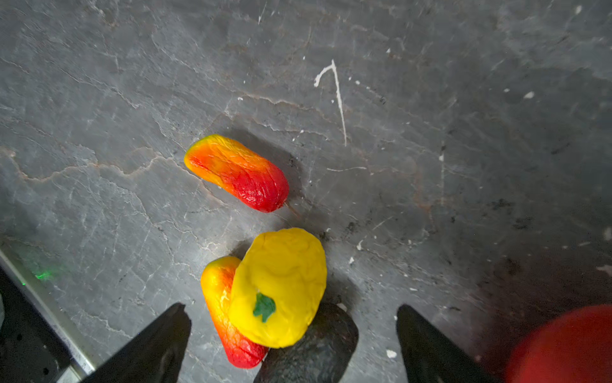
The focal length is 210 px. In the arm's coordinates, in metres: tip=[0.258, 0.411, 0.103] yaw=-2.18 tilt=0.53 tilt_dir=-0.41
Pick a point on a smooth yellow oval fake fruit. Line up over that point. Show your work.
Smooth yellow oval fake fruit: pixel (281, 272)
Going straight down, the gripper lands at: (302, 276)
Offset right in the image ≈ -0.013 m
Offset up in the image ≈ 0.003 m
Image right, in the arm's axes = (cos(yaw), sin(yaw)) = (cos(-2.18), sin(-2.18)) = (-0.572, -0.820)
Image up, in the arm's axes = (-sin(yaw), cos(yaw)) = (0.820, -0.572)
Move = offset right × image right + offset up × image up = -0.013 × (-0.572, -0.820) + 0.003 × (0.820, -0.572) = (0.010, 0.009) m
Target = tip + move = (0.258, 0.411) + (0.010, 0.009) = (0.268, 0.420) m
Distance to move = √(0.010² + 0.009²) = 0.013 m
Lined up before the move (within 0.02 m)? 0.013 < 0.02, so yes
